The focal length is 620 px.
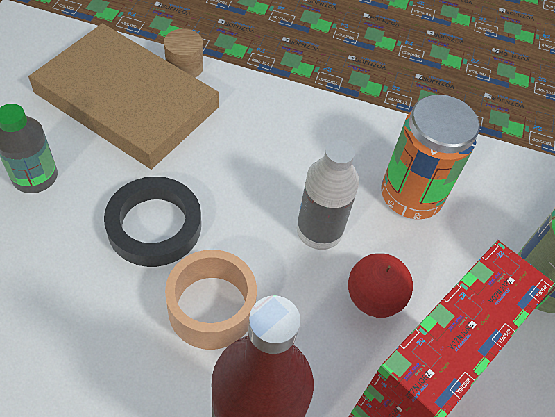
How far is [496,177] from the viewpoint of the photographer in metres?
0.827

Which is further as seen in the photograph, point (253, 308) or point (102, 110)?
point (102, 110)

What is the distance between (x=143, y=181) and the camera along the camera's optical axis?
2.454 ft

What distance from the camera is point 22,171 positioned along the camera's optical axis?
0.717 metres

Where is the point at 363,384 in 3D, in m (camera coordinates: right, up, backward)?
(0.090, -0.186, -0.655)

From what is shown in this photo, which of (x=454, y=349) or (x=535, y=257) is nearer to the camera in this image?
(x=454, y=349)

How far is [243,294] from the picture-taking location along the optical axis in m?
0.697

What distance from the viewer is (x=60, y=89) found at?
0.807m

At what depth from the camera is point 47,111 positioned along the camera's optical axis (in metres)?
0.827

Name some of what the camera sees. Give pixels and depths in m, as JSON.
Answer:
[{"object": "cylinder", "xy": [184, 51], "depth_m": 0.845}, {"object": "jar", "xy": [429, 156], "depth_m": 0.674}, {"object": "bottle", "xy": [25, 151], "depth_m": 0.692}]

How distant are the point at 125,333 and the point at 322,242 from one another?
24.4 centimetres

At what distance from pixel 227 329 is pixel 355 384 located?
0.150 meters

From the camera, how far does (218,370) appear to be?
0.452 metres

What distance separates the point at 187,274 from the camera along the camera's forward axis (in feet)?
2.223

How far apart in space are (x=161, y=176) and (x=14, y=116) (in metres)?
0.176

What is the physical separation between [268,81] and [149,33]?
1097 mm

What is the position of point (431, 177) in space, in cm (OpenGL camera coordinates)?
(17.4, 3.5, -70.0)
